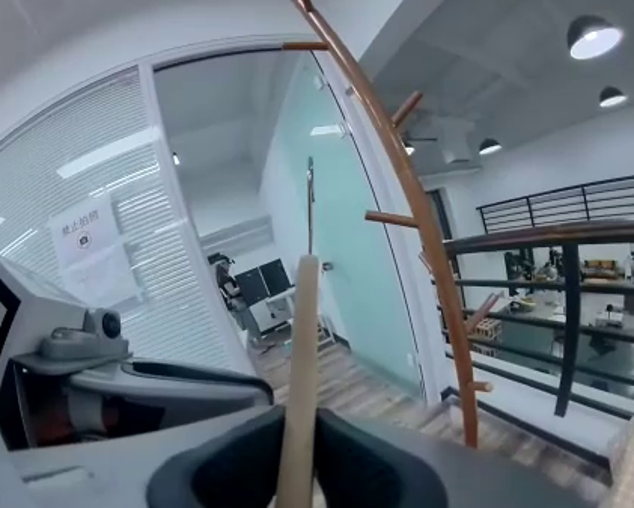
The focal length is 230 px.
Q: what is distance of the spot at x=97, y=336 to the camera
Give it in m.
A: 0.11 m
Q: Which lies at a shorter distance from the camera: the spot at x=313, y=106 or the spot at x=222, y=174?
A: the spot at x=313, y=106
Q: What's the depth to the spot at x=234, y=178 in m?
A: 4.15 m
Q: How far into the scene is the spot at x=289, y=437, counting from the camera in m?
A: 0.08 m
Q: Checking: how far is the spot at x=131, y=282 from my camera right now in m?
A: 0.78 m
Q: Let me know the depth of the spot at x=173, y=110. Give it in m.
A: 2.52 m
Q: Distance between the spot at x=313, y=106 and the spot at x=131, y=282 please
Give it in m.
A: 1.48 m
